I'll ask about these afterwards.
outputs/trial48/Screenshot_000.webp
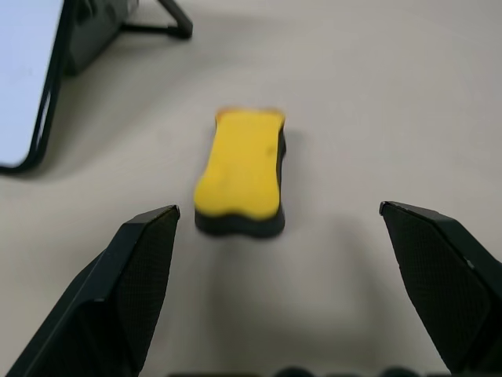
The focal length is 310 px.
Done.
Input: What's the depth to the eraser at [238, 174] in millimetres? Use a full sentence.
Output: The eraser at [238, 174] lies at roughly 132 mm from the camera.
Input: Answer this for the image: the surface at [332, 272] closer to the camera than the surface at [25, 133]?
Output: Yep.
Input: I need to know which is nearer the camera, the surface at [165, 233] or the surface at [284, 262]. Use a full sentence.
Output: Between the surface at [165, 233] and the surface at [284, 262], the one more in the foreground is the surface at [165, 233].
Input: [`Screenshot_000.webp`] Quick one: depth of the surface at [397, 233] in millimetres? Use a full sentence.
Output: The distance from the camera to the surface at [397, 233] comes out to 94 mm.
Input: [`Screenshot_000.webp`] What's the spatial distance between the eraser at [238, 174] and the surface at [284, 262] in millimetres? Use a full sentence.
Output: The direct distance between the eraser at [238, 174] and the surface at [284, 262] works out to 41 mm.
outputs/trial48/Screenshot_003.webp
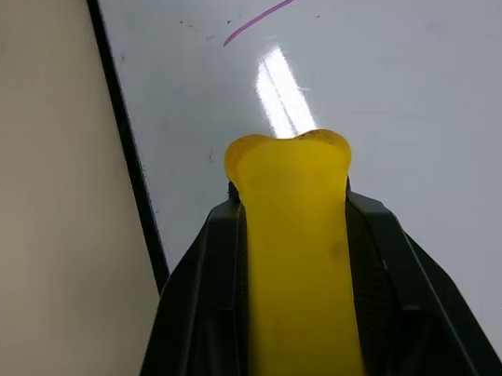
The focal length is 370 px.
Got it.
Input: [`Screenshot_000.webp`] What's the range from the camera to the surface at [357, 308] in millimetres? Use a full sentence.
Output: The range from the camera to the surface at [357, 308] is 110 mm.
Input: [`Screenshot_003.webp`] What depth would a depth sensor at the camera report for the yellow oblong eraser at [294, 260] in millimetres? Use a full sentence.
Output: The depth of the yellow oblong eraser at [294, 260] is 83 mm.
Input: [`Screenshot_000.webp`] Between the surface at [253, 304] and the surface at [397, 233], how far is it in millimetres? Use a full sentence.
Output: The surface at [397, 233] and the surface at [253, 304] are 55 mm apart.
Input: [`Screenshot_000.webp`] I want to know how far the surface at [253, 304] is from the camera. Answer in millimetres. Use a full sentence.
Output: From the lens, the surface at [253, 304] is about 112 mm away.
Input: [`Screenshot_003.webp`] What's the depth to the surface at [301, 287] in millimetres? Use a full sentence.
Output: The range from the camera to the surface at [301, 287] is 81 mm.
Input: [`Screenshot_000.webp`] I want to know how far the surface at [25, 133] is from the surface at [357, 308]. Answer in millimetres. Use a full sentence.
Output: Measured in 3D, the distance from the surface at [25, 133] to the surface at [357, 308] is 162 mm.
